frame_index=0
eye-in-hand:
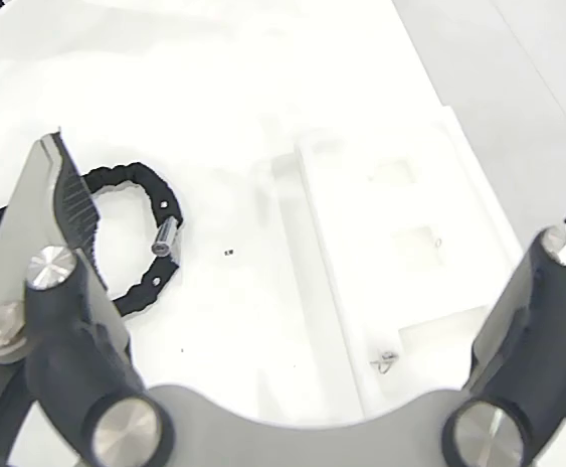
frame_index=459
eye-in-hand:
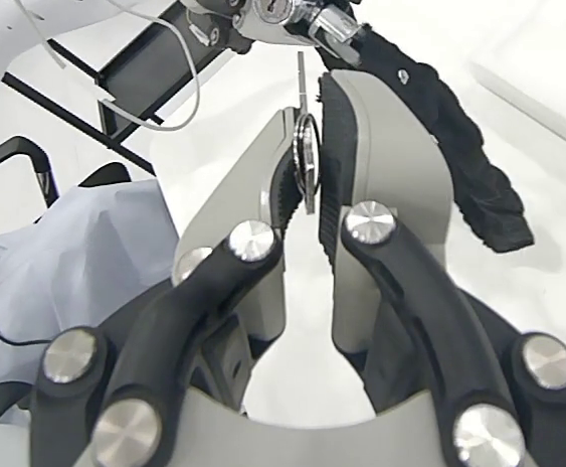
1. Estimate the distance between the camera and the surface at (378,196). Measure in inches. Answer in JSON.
{"estimate_in": 3.8}
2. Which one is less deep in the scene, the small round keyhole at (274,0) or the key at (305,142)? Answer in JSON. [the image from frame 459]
{"estimate": "key"}
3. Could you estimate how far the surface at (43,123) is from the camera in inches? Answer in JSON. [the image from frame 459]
{"estimate_in": 96.7}
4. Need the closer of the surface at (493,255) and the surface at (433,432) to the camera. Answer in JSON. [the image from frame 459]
{"estimate": "surface at (433,432)"}
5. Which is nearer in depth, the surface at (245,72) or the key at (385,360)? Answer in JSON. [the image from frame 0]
{"estimate": "key at (385,360)"}
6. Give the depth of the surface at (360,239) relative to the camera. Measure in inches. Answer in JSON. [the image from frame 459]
{"estimate_in": 3.4}
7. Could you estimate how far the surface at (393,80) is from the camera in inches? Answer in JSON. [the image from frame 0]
{"estimate_in": 24.7}
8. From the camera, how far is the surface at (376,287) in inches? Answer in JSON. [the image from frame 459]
{"estimate_in": 3.4}
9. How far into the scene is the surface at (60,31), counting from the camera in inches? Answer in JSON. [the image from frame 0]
{"estimate_in": 26.4}
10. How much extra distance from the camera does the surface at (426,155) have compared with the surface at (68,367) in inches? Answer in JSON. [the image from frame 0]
{"estimate_in": 19.0}
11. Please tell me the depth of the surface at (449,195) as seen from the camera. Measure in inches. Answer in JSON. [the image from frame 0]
{"estimate_in": 21.3}
